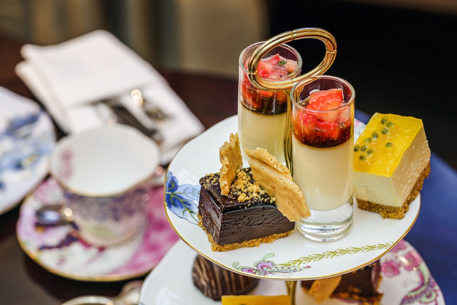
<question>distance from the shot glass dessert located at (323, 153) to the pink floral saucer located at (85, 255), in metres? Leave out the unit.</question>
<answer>0.297</answer>
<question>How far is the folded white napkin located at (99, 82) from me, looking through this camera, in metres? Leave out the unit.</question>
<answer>0.846</answer>
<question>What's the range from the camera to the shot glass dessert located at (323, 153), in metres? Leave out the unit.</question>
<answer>0.448</answer>
